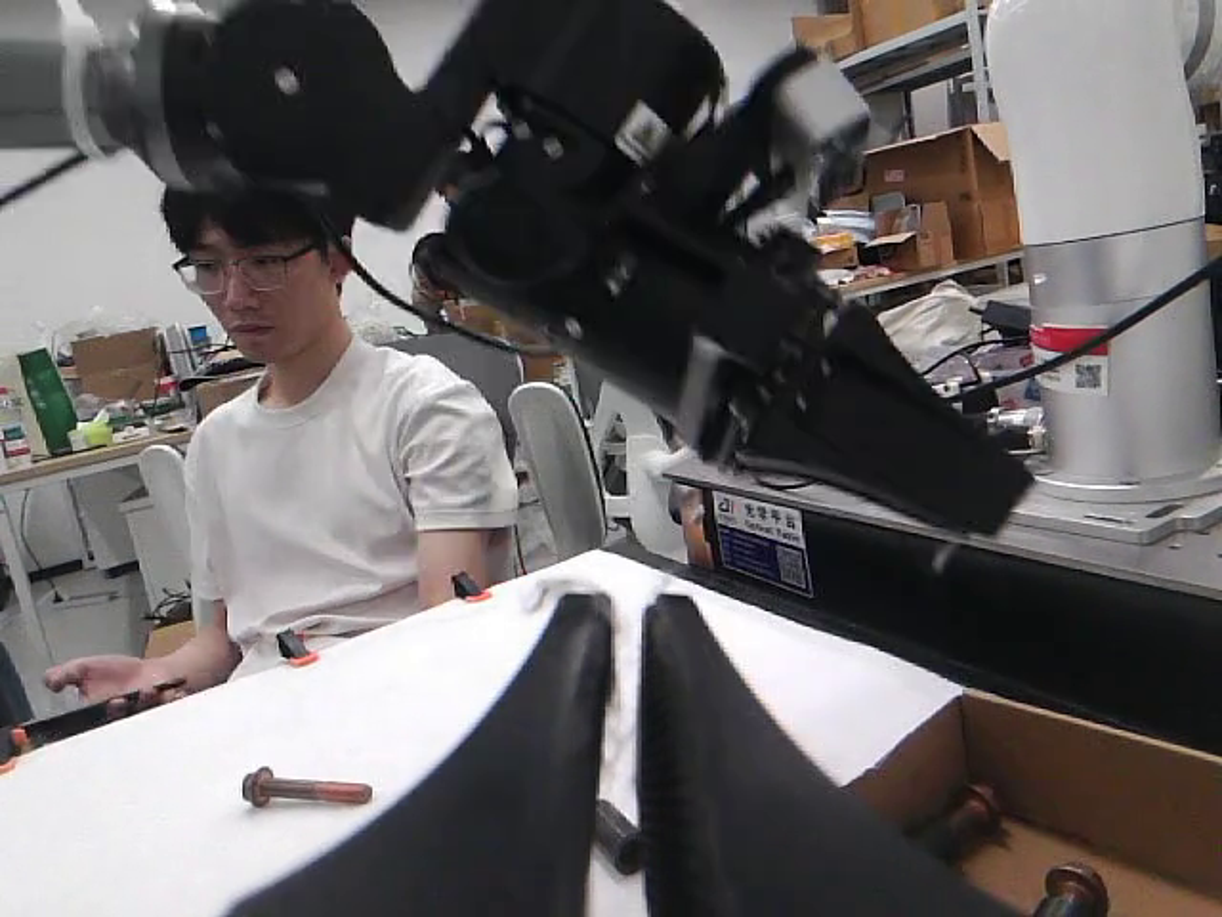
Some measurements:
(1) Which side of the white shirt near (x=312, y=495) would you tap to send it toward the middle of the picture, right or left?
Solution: left
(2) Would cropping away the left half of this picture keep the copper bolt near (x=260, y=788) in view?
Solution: no
